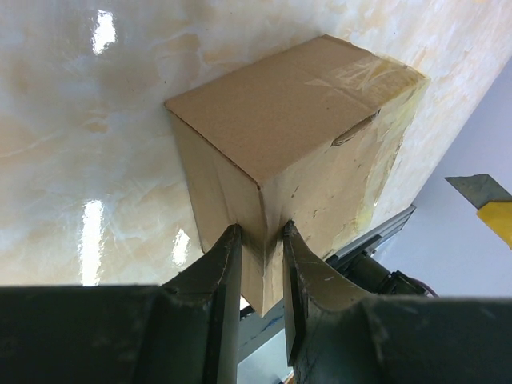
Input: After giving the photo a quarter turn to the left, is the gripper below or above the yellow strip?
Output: below
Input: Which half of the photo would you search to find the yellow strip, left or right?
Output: right
